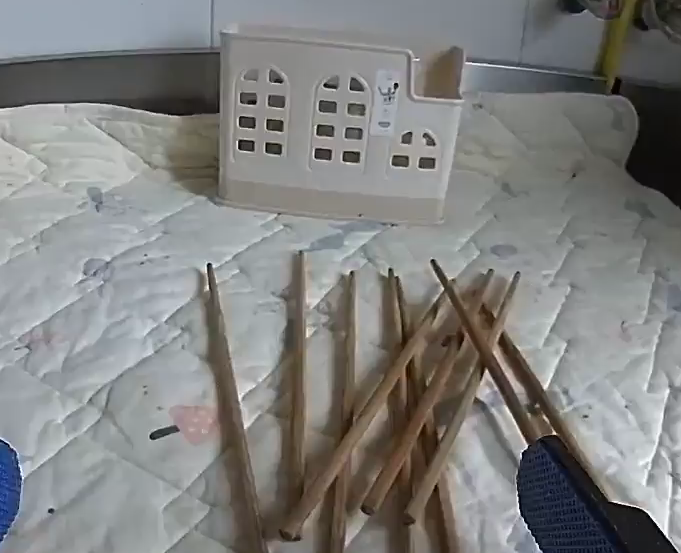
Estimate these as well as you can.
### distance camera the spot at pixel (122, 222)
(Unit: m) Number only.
0.456

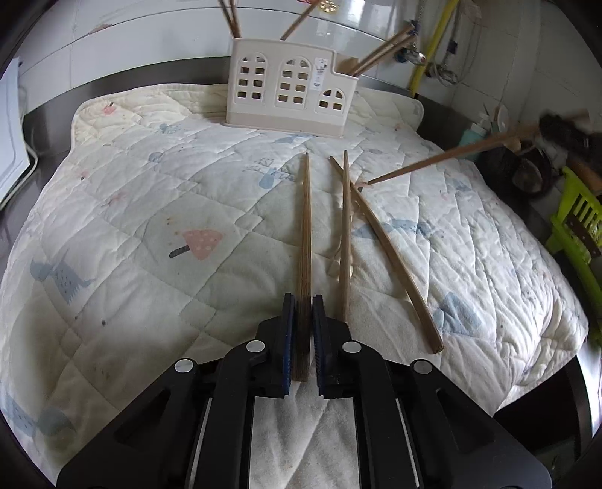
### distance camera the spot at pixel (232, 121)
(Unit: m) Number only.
0.310

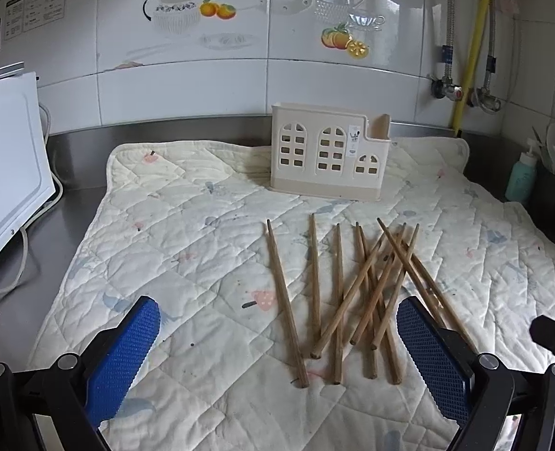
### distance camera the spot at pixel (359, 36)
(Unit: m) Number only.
0.470

